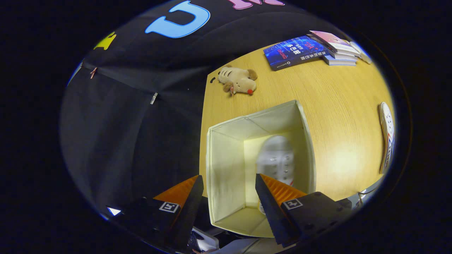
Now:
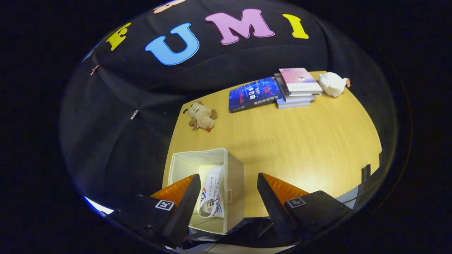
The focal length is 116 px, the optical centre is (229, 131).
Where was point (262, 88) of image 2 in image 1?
[303, 44]
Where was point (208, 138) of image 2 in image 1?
[253, 102]
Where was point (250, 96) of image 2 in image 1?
[294, 51]
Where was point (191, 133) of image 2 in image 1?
[227, 102]
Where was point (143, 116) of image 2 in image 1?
[164, 98]
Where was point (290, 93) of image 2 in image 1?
[336, 50]
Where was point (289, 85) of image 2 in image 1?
[331, 43]
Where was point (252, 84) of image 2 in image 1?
[288, 42]
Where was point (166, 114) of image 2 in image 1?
[190, 91]
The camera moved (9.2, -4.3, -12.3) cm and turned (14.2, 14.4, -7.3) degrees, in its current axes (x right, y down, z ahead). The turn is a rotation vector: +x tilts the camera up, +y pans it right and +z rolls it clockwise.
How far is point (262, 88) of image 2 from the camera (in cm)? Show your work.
Match in image 1: (303, 44)
Lens distortion: too large to triangulate
Depth ≈ 52.7 cm
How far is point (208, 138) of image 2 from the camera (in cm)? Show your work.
Match in image 1: (253, 102)
Lens distortion: too large to triangulate
Depth ≈ 56.0 cm
